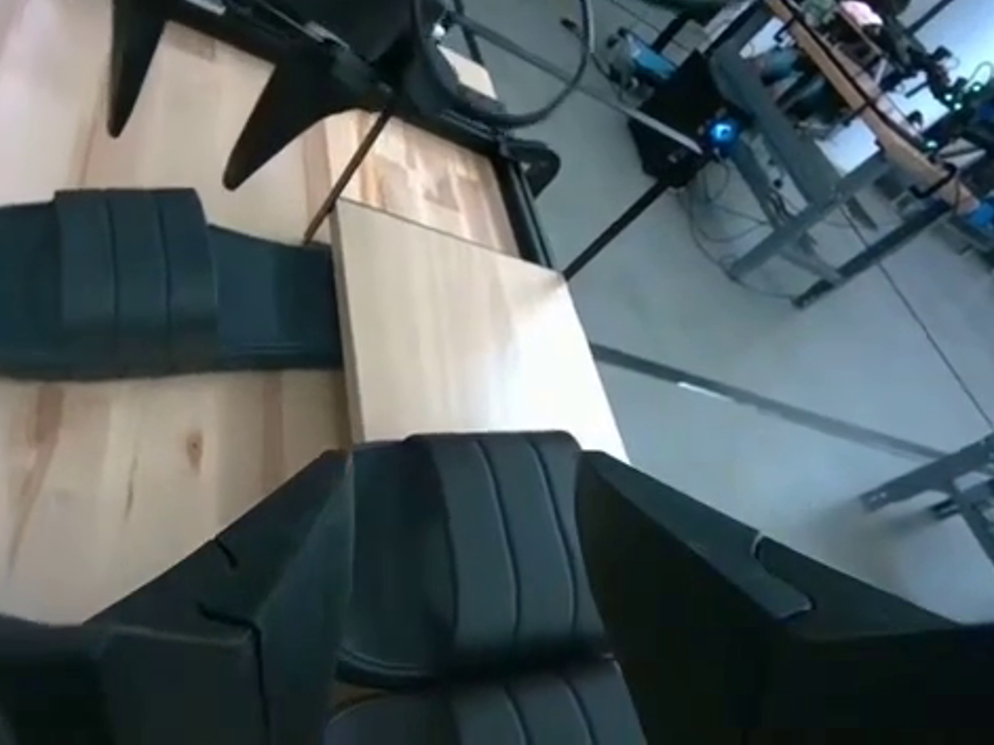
Quick one, camera's view: which side of the black slide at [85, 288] is closer to the gripper, right or left?
[1] left
[2] right
=> [2] right
Taking min over x of the image's centre point and the black slide, which would be picked, the object or the centre?
[1] the object
[2] the centre
=> [1] the object
